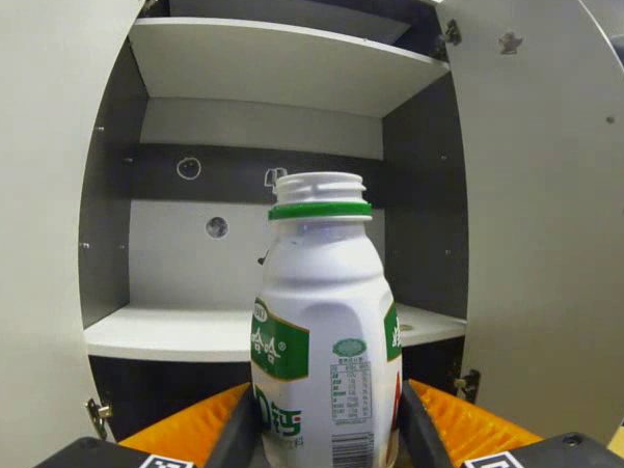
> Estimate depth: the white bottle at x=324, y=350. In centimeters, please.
9.5 cm
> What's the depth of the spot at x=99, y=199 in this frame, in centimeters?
36.5 cm
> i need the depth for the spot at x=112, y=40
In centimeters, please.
27.5 cm
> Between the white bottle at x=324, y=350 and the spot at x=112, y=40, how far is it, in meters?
0.423 m
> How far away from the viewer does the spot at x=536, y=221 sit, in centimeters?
30.7 cm
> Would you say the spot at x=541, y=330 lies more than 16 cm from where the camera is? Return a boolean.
true
